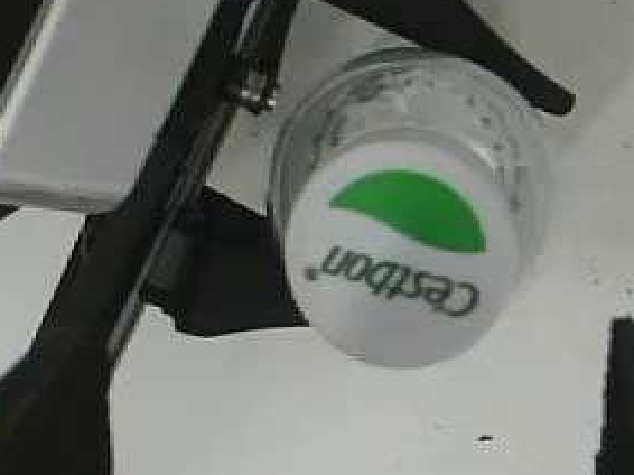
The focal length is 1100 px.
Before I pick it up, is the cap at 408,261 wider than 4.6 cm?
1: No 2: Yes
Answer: 1
